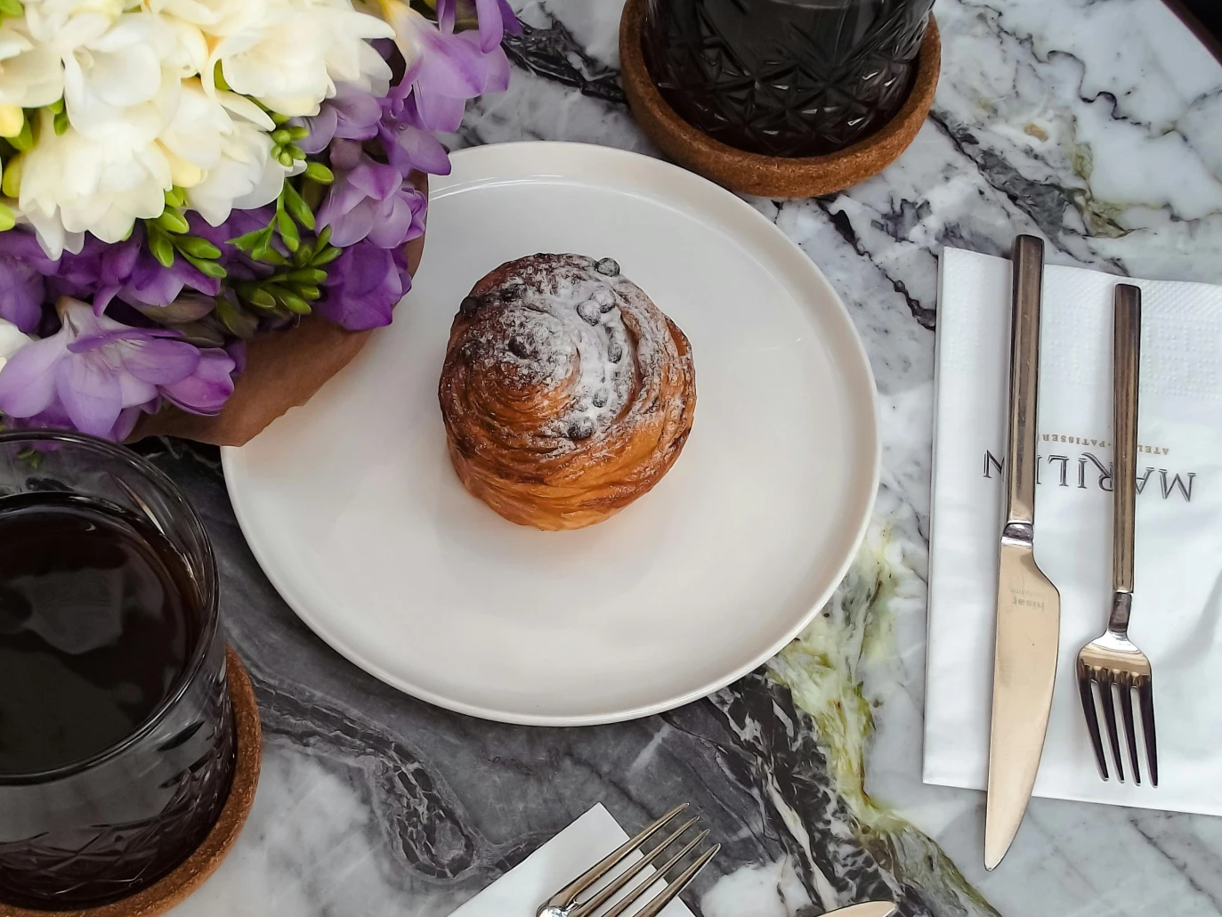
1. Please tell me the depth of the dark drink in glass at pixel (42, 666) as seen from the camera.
It's roughly 19.5 inches from the lens.
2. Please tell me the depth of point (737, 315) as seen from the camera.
It's roughly 25.1 inches from the lens.
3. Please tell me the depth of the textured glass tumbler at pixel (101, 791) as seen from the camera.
It's roughly 18.9 inches from the lens.
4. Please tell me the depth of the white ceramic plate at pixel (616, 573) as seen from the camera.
It's roughly 23.3 inches from the lens.
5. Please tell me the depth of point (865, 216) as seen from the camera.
It's roughly 26.1 inches from the lens.
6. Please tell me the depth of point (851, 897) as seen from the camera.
It's roughly 21.9 inches from the lens.
